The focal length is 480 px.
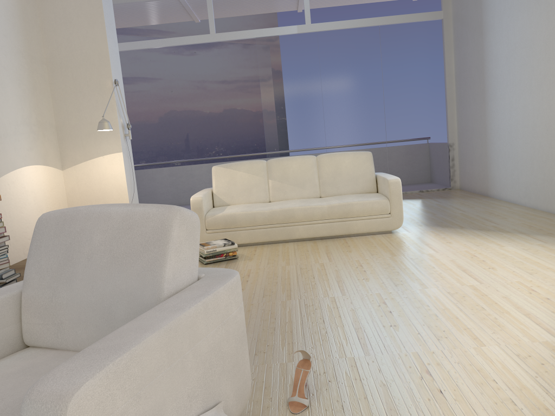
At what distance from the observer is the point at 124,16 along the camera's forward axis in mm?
8497

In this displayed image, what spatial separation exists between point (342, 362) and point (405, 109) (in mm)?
6374

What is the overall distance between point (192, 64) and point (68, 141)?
26.9 feet

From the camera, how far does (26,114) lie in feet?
15.7

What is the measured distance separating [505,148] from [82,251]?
586 centimetres

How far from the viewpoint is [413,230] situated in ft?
16.4

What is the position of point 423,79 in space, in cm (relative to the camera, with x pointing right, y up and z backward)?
(236, 208, -779)

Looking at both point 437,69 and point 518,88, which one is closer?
point 518,88

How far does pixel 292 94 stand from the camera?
7850 mm

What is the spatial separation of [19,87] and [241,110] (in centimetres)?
962

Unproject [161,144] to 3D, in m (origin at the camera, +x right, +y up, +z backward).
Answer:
(-3.03, 1.65, -12.53)

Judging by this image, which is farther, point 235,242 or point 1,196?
point 235,242

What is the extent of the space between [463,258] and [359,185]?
184 centimetres

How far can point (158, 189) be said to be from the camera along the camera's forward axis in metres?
9.20

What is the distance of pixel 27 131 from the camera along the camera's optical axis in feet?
15.7

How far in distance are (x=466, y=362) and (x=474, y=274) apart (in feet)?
4.41

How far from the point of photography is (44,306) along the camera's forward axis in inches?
65.8

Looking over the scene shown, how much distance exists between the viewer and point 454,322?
8.34 ft

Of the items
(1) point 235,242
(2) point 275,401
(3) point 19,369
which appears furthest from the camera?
(1) point 235,242

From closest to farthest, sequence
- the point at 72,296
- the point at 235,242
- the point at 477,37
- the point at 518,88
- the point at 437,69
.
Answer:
the point at 72,296, the point at 235,242, the point at 518,88, the point at 477,37, the point at 437,69

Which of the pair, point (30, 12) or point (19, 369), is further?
point (30, 12)

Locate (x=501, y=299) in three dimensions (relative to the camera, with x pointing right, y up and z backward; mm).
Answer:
(1302, -535, -2799)

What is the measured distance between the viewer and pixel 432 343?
232cm
